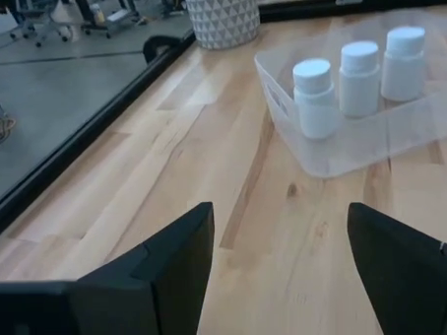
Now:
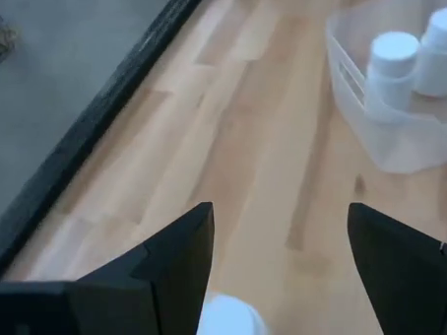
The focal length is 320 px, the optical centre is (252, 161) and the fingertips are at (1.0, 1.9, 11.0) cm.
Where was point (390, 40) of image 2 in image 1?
[307, 64]
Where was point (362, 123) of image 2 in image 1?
[292, 135]
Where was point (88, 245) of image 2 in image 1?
[28, 262]
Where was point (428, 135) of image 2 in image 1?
[352, 140]
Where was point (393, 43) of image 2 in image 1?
[309, 66]
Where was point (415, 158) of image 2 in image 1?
[341, 162]
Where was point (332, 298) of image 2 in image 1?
[261, 294]
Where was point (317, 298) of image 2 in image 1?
[245, 291]
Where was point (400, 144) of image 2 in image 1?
[327, 151]
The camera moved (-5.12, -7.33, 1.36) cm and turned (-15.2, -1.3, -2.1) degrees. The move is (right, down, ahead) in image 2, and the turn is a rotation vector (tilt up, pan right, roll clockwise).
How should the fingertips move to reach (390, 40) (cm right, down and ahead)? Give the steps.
Match in image 1: (307, 64)
Lens distortion: small
With the camera's turn undone = (307, 64) rotated by (15.2, 1.3, 2.1) degrees = (328, -38)
Disparity in y = -38 - 40 = -78 px
Pixels from centre = -38 - 161 = -199 px
Depth = (focal length · move down - pixels from centre · move ahead) / disparity = (320 · (-7.33) - (-199) · 1.36) / (-78) = (-2345.6 - (-270.64)) / (-78) = -2074.96 / (-78) = 26.6 cm
Right of the camera = (x - centre x) · depth / focal length = (390 - 252) · 26.6 / 320 = 11.5 cm
Down from the camera = (y - centre y) · depth / focal length = (40 - 161) · 26.6 / 320 = -10.1 cm
Offset = (right, down, depth) - fingertips = (11.5, -10.1, 26.6) - (1.0, 1.9, 11.0) = (10.5, -12.0, 15.6) cm
Between the fingers? no
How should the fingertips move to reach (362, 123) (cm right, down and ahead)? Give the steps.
Match in image 1: (292, 135)
Lens distortion: small
With the camera's turn undone = (292, 135) rotated by (15.2, 1.3, 2.1) degrees = (305, 47)
Disparity in y = 47 - 123 = -76 px
Pixels from centre = 47 - 161 = -114 px
Depth = (focal length · move down - pixels from centre · move ahead) / disparity = (320 · (-7.33) - (-114) · 1.36) / (-76) = (-2345.6 - (-155.04)) / (-76) = -2190.56 / (-76) = 28.8 cm
Right of the camera = (x - centre x) · depth / focal length = (362 - 252) · 28.8 / 320 = 9.9 cm
Down from the camera = (y - centre y) · depth / focal length = (123 - 161) · 28.8 / 320 = -3.4 cm
Offset = (right, down, depth) - fingertips = (9.9, -3.4, 28.8) - (1.0, 1.9, 11.0) = (8.9, -5.3, 17.8) cm
Between the fingers? no
